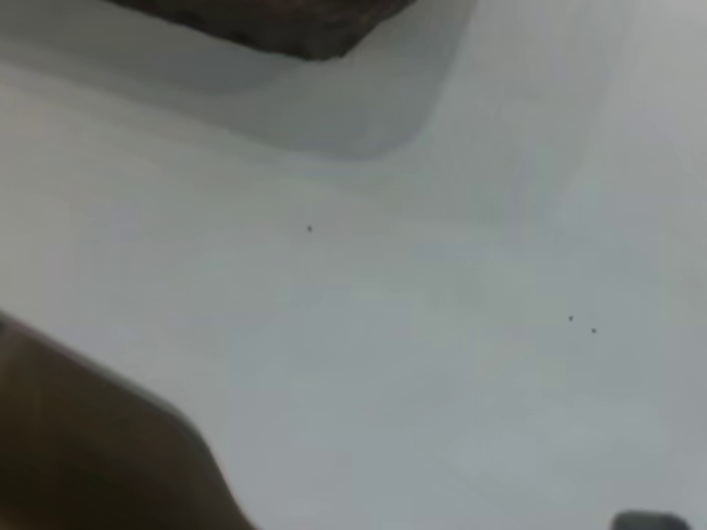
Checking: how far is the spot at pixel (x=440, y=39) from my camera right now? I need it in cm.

About 48.3 cm.

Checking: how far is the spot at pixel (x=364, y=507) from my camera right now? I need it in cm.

About 40.7 cm.

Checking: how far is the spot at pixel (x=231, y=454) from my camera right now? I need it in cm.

About 41.4 cm.

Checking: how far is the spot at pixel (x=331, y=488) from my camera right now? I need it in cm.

About 40.9 cm.

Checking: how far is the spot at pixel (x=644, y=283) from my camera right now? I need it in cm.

About 44.1 cm.

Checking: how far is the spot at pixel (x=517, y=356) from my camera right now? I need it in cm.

About 42.9 cm.

